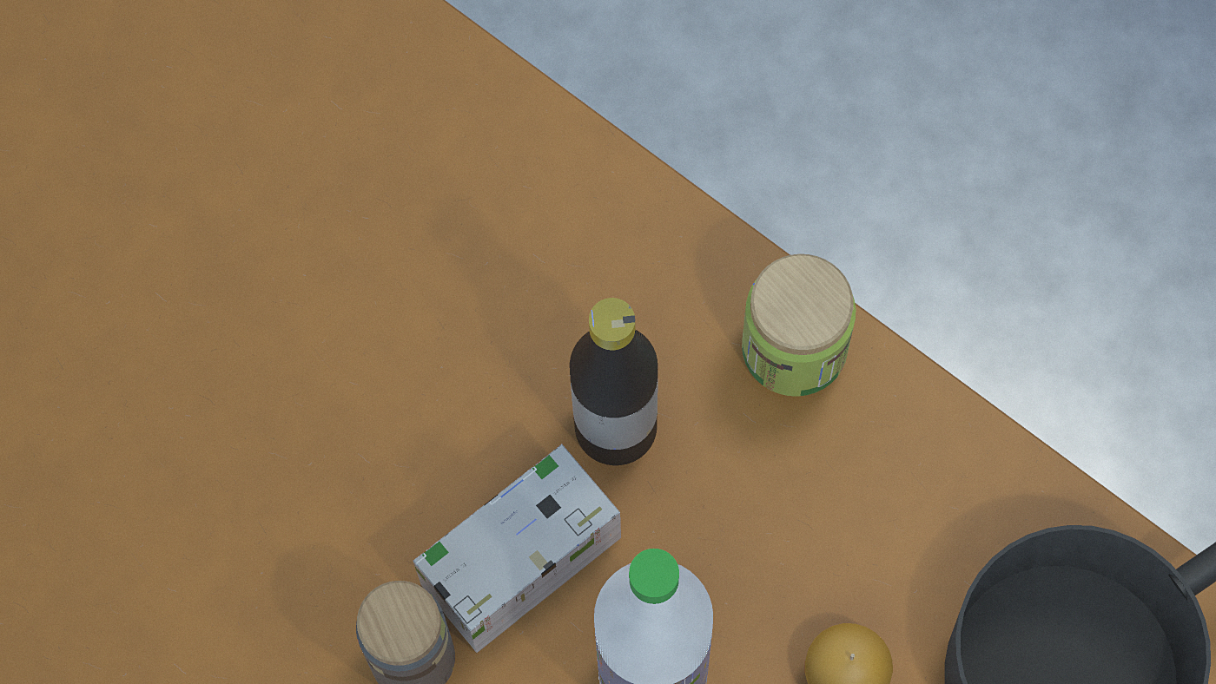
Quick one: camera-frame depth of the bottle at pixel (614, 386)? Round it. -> approx. 1.7 metres
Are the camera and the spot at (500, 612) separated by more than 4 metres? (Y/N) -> N
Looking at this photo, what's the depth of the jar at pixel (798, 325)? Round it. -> approx. 1.8 metres
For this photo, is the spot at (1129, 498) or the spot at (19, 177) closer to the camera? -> the spot at (19, 177)
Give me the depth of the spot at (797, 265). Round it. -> approx. 1.8 metres
